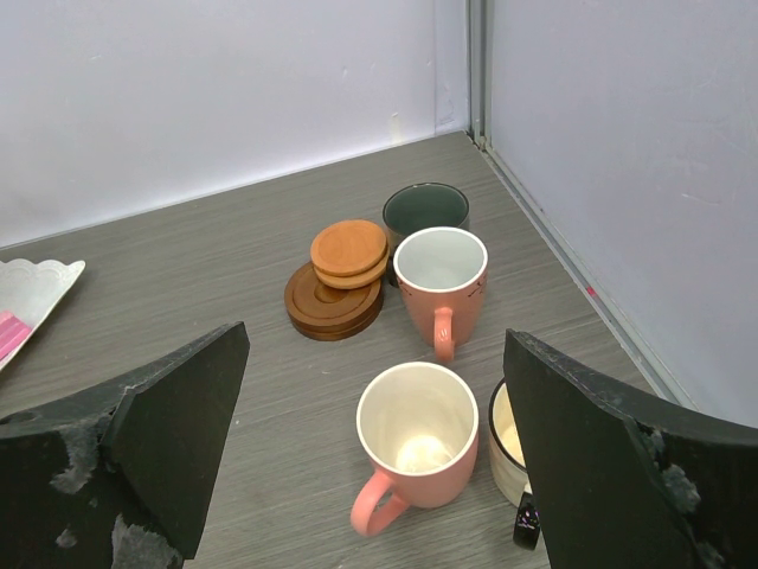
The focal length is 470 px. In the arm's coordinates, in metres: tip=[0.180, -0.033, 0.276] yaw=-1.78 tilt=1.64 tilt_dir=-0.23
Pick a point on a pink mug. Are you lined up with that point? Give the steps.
Pink mug: at (417, 420)
Where the gripper would land if it went straight down: (440, 557)
Offset right in the picture ≈ -0.007 m
Offset up in the picture ≈ 0.087 m
Picture right, in the arm's axes = (cos(yaw), sin(yaw)) = (cos(-1.78), sin(-1.78)) = (-0.208, -0.978)
Picture up, in the arm's axes = (-sin(yaw), cos(yaw)) = (0.978, -0.208)
Move = offset right × picture right + offset up × picture up = -0.007 × (-0.208, -0.978) + 0.087 × (0.978, -0.208) = (0.087, -0.011) m
New position = tip + move = (0.180, -0.033) + (0.087, -0.011) = (0.267, -0.044) m
Length of the move = √(0.087² + (-0.011)²) = 0.088 m
Lined up (within 0.02 m)? 0.088 ≥ 0.02, so no
